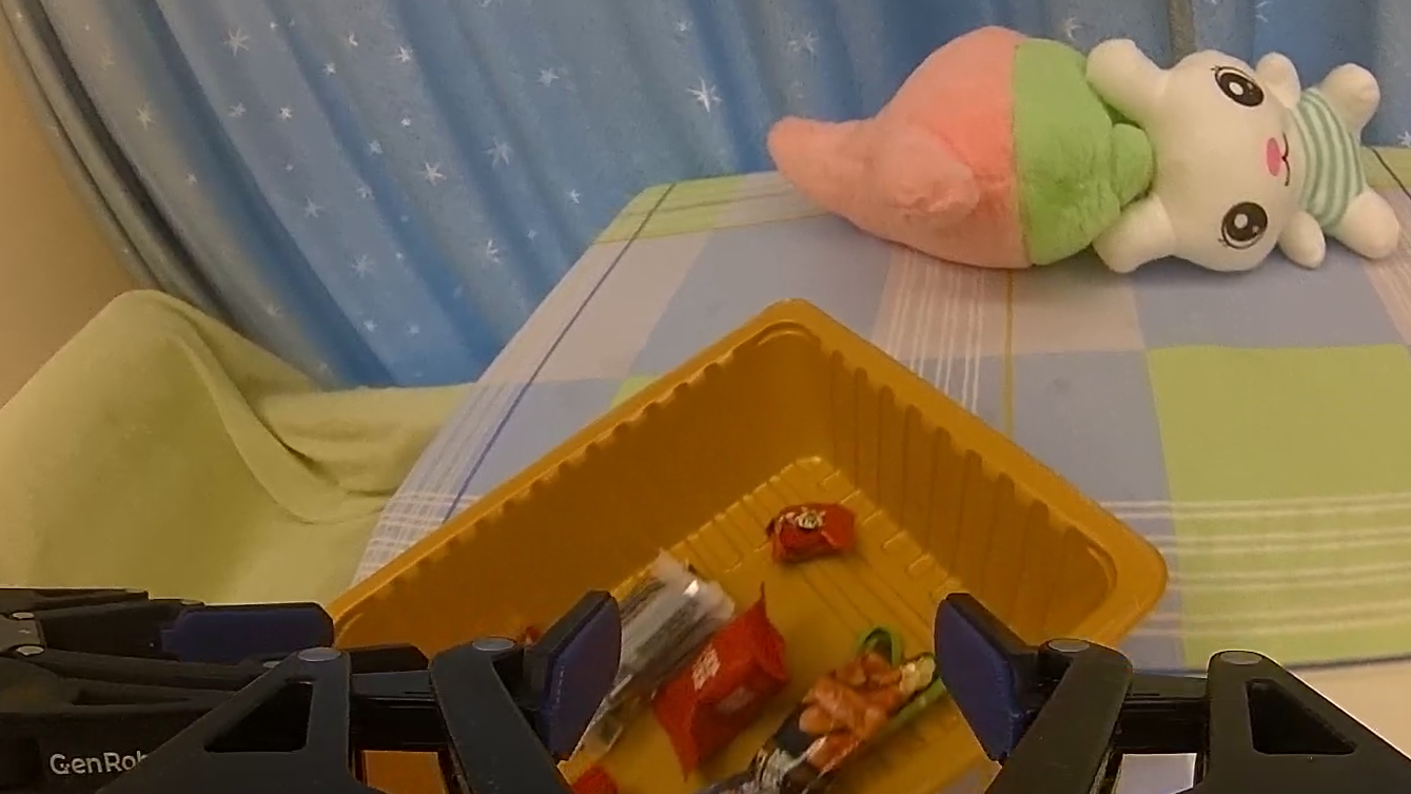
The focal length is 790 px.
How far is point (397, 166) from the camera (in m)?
0.77
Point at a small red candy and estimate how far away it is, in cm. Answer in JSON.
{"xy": [809, 531], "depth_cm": 31.9}
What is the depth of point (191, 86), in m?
0.82
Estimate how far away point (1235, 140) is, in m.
0.33
